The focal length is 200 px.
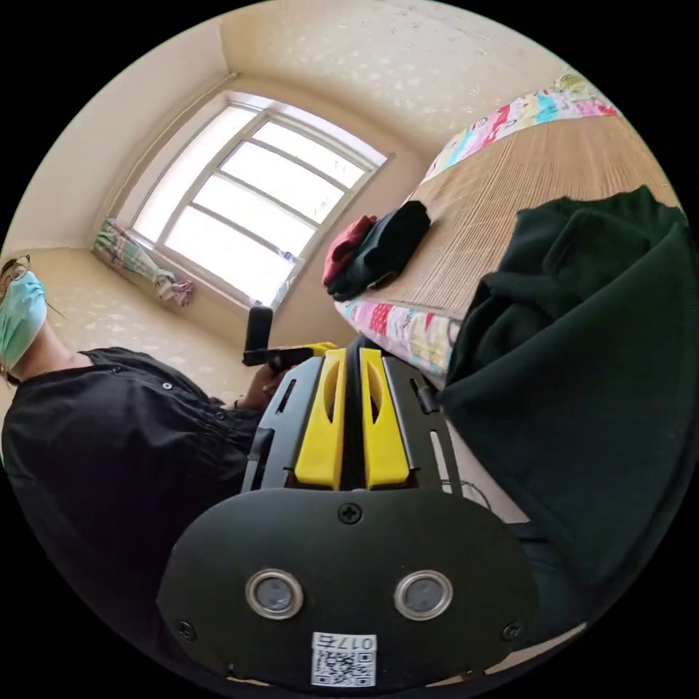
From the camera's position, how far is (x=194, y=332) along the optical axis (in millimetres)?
1519

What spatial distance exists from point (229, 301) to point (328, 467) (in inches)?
79.40

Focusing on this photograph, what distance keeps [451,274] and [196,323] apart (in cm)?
213.9

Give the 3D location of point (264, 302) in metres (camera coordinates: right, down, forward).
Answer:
(-0.836, -0.525, 1.850)

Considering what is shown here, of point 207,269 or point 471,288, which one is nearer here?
point 471,288

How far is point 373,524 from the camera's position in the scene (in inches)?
1.63

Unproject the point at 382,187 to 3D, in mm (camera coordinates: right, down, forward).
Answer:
(304, -1572, 1503)

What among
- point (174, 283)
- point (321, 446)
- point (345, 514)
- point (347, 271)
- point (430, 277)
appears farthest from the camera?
point (174, 283)

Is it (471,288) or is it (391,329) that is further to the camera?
(391,329)

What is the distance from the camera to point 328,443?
0.226 ft

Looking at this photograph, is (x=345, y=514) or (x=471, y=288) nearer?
(x=345, y=514)

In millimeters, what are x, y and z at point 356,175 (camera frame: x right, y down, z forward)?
(65, -1875, 1619)

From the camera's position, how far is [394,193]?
152.9 cm

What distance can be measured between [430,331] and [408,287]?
0.220 meters

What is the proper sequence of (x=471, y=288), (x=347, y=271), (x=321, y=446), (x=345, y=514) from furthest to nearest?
(x=347, y=271), (x=471, y=288), (x=321, y=446), (x=345, y=514)

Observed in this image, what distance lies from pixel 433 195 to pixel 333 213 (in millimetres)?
1225

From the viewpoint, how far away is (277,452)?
0.211 ft

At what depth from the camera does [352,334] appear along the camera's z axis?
191.7cm

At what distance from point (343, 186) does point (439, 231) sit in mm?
1730

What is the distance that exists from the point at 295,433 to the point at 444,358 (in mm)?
303

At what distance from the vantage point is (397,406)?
0.082m

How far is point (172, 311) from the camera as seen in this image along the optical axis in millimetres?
1542

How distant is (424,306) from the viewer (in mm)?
421
